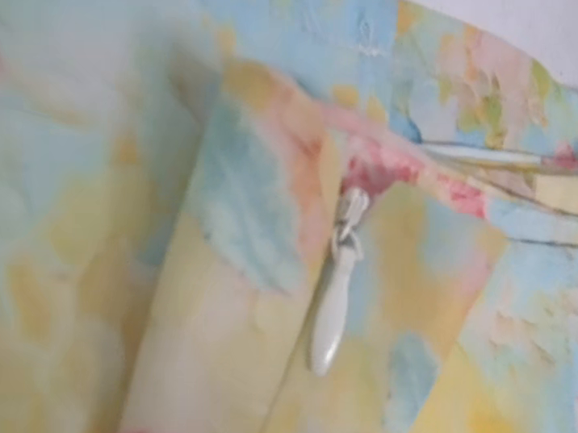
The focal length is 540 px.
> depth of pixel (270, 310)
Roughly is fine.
~3 inches
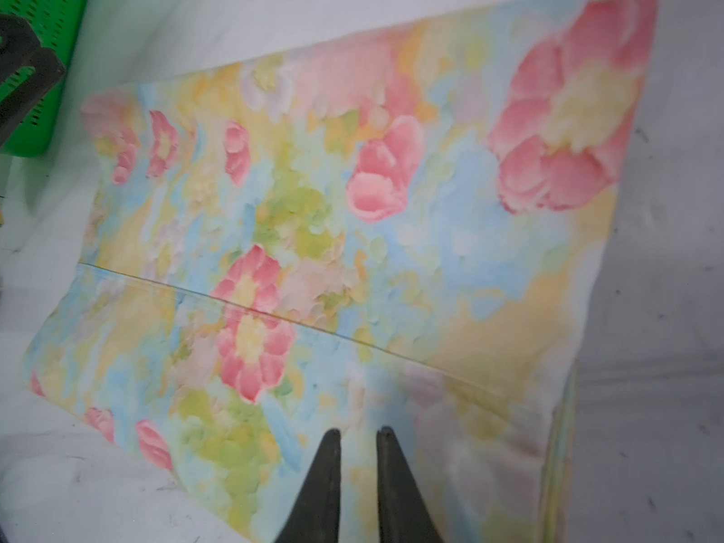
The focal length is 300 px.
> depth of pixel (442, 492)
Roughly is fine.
~4 inches
